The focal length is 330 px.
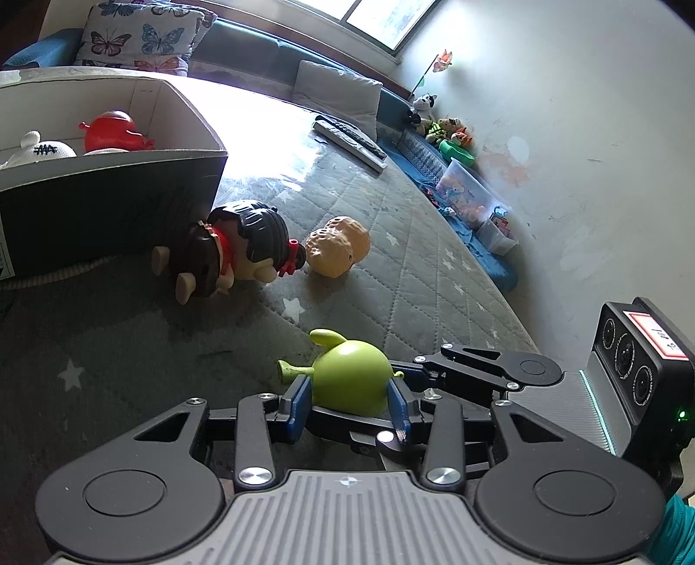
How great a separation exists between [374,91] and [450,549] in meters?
2.266

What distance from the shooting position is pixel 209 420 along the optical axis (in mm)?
91

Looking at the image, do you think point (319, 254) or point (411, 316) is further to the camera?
point (411, 316)

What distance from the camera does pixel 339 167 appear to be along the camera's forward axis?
47.3cm

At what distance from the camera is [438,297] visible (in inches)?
14.63

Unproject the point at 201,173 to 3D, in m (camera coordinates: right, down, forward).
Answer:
(-0.093, -0.082, 0.174)

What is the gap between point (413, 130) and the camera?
217.8 centimetres

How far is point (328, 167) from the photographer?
17.51 inches

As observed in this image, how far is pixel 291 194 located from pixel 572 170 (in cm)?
199.2

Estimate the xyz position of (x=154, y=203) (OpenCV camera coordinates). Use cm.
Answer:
(-11.9, -6.2, 16.3)

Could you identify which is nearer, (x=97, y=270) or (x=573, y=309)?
(x=97, y=270)

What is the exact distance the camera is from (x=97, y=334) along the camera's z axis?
0.138 metres

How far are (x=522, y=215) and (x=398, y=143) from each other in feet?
3.549

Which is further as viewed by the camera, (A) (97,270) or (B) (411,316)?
(B) (411,316)

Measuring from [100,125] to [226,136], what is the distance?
0.648ft

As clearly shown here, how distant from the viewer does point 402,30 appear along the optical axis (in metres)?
2.246

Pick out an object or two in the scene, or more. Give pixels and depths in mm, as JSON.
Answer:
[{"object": "red plastic toy", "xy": [115, 130], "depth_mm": 181}, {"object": "open dark-sided cardboard box", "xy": [108, 204], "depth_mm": 135}, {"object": "grey star-patterned quilted table cover", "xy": [434, 278], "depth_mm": 397}]

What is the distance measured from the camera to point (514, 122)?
68.93 inches
